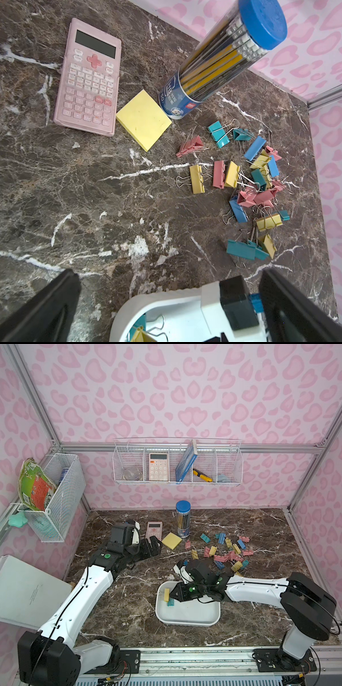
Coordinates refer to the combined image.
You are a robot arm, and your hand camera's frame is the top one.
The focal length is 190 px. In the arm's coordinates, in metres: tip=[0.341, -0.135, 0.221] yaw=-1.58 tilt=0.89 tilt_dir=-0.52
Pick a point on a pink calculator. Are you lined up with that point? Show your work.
Pink calculator: pixel (88, 80)
Where the gripper would land if lowered straight down: (92, 247)
Error right in the image ≈ -0.033 m
Error up in the image ≈ 0.224 m
Image right, in the arm's axes = (cos(yaw), sin(yaw)) = (cos(-1.58), sin(-1.58)) = (-0.009, -1.000)
Image up, in the arm's axes = (-sin(yaw), cos(yaw)) = (1.000, -0.009)
Move = error right * image right + error up * image up = -0.033 * (-0.009, -1.000) + 0.224 * (1.000, -0.009) = (0.224, 0.031) m
Goal = tip + move = (0.341, -0.135) + (0.224, 0.031) = (0.565, -0.104) m
Distance to move = sqrt(0.224^2 + 0.031^2) = 0.226 m
Lined up (within 0.02 m)? 0.226 >= 0.02, so no
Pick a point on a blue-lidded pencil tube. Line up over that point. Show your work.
Blue-lidded pencil tube: pixel (216, 63)
Where the gripper would land if lowered straight down: (92, 247)
Error right in the image ≈ 0.106 m
Error up in the image ≈ 0.218 m
Image right, in the arm's axes = (cos(yaw), sin(yaw)) = (cos(-1.58), sin(-1.58)) = (-0.009, -1.000)
Image up, in the arm's axes = (-sin(yaw), cos(yaw)) = (1.000, -0.009)
Move = error right * image right + error up * image up = 0.106 * (-0.009, -1.000) + 0.218 * (1.000, -0.009) = (0.217, -0.108) m
Goal = tip + move = (0.341, -0.135) + (0.217, -0.108) = (0.558, -0.243) m
Distance to move = sqrt(0.217^2 + (-0.108)^2) = 0.242 m
Lined up before moving (within 0.02 m)? 0.242 >= 0.02, so no
